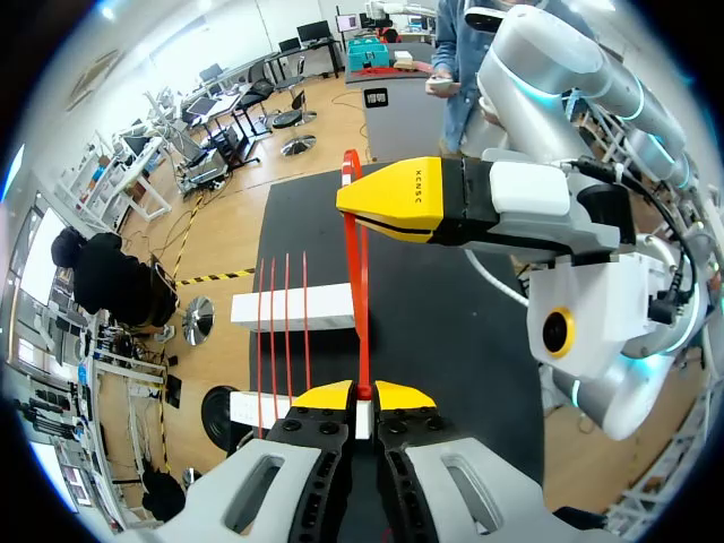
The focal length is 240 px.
1. Could you estimate how far the spot at column 290, row 138 is from the camera? Use feet. A rough figure will do. Digits only.
7
2. How long would a straight line from the spot at column 525, row 337 to the spot at column 428, row 140 be? Use feet. A rough figure will do. Digits only.
5
3. Give me the range from the camera to the spot at column 205, row 206. Use feet. A rough figure will do. Digits only.
6
4. Which sits closer to the camera, the spot at column 302, row 381 or the spot at column 428, row 140, in this frame?
spot at column 302, row 381
5. Report the depth value at the spot at column 217, row 320. Use feet. A rough figure will do. Digits only.
5
6. I'm wondering how far the spot at column 217, row 320 is from the spot at column 205, row 206. Use feet. A rough figure will do. Digits only.
4
7. Give an estimate of the distance between the spot at column 310, row 321 and the spot at column 290, row 138. Use feet. A rough figure will do. Digits only.
8
